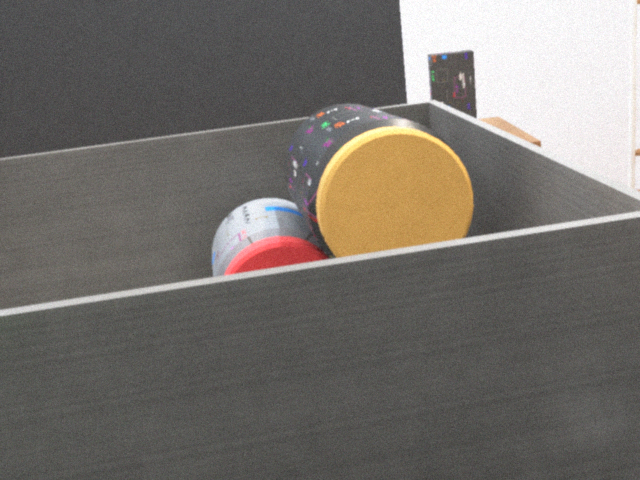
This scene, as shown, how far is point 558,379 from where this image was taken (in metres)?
0.292

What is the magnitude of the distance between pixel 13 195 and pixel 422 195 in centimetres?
29.6

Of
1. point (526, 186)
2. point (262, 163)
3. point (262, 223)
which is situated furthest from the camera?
point (262, 163)

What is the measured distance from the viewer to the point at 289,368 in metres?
0.274

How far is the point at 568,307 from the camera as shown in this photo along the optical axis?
0.283 m

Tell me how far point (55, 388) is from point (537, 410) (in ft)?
0.554

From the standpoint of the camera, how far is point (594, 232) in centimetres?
27.6

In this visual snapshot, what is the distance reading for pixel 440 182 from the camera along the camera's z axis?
1.223ft

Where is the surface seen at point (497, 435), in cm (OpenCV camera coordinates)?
(6.5, 7.1, 29.5)

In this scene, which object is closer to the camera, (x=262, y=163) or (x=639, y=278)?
(x=639, y=278)

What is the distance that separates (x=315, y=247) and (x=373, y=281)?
184mm

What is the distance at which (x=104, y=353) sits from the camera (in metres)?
0.262

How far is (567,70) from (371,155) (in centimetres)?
330.6

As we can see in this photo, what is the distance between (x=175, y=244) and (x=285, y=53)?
0.324 meters

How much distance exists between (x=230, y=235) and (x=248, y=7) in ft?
1.255

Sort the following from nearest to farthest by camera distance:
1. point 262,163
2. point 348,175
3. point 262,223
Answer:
point 348,175
point 262,223
point 262,163

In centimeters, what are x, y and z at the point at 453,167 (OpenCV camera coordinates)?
(6.1, -3.3, 37.2)

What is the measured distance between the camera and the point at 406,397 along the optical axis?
28.4 cm

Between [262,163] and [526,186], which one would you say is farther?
[262,163]

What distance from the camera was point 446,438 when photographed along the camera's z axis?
292 millimetres

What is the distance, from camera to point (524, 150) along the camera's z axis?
398 millimetres

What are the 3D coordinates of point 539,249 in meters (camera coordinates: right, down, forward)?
(0.075, 0.003, 0.275)
